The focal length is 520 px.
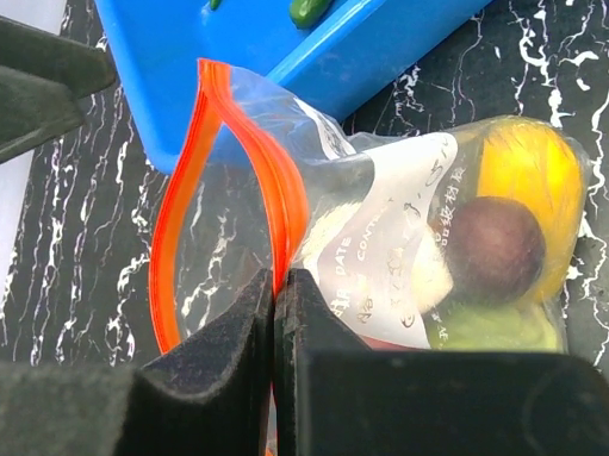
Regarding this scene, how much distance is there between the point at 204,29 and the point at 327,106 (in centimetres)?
24.6

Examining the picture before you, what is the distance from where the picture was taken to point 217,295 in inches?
7.99

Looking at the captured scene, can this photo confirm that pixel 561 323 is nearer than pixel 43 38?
No

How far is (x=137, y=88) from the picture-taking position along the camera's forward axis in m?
0.429

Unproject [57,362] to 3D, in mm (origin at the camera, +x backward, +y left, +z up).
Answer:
(-617, 295, -161)

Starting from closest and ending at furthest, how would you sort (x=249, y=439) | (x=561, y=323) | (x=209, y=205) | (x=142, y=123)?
(x=249, y=439)
(x=209, y=205)
(x=561, y=323)
(x=142, y=123)

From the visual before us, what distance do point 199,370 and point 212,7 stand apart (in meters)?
0.574

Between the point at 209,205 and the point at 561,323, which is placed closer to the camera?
the point at 209,205

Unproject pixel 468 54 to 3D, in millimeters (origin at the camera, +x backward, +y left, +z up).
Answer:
(-408, -131, 139)

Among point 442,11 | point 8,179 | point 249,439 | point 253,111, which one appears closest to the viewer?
point 249,439

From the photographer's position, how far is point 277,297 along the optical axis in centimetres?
13.2

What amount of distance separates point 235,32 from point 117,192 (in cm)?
23.4

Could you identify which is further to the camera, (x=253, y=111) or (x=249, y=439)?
(x=253, y=111)

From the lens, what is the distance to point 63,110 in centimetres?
15.4

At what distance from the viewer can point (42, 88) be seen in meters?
0.150

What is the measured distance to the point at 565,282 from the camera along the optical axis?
1.109 ft

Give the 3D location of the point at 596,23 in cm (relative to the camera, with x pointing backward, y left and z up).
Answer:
(-36.0, -20.7, 14.6)

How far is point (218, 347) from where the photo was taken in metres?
0.091

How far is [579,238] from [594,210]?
2.1cm

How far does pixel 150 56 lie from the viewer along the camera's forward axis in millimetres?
472

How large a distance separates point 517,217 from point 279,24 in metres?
0.341

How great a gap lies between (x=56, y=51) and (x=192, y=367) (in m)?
0.183

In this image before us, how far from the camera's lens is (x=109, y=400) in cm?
3.6
